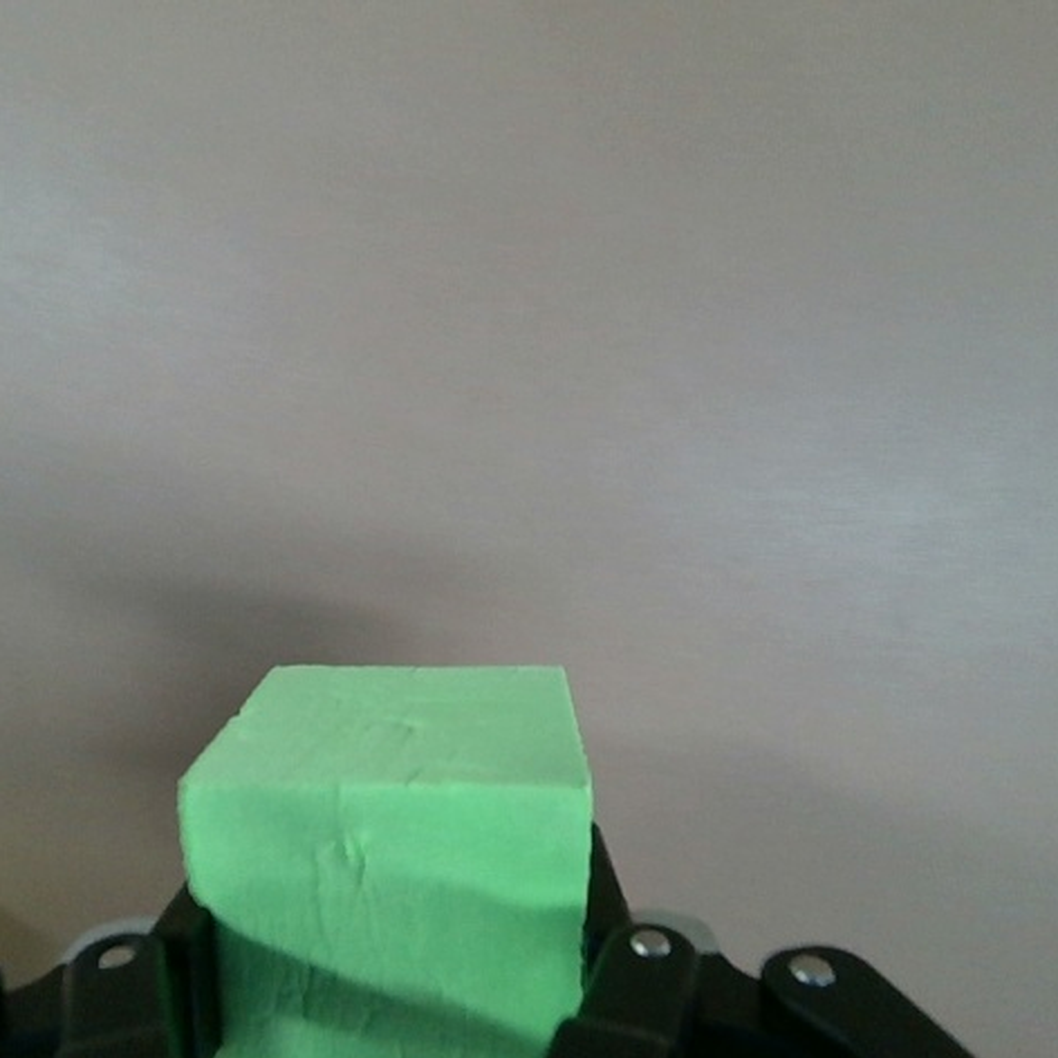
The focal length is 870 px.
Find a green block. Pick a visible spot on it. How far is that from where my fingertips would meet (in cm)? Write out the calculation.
Where the fingertips would meet: at (410, 857), depth: about 16.4 cm
Green block: at (388, 819), depth: about 11.6 cm
Ahead = object depth - fingertip depth = 11.6 - 16.4 = -4.8 cm
Right of the fingertips: about 0.0 cm
Down from the fingertips: about -2.2 cm
Total distance = sqrt(ahead^2 + right^2 + down^2) = sqrt((-4.8)^2 + 0.0^2 + (-2.2)^2) = 5.3 cm
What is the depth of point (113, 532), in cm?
31.7
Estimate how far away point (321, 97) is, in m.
0.306
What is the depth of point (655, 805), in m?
0.303
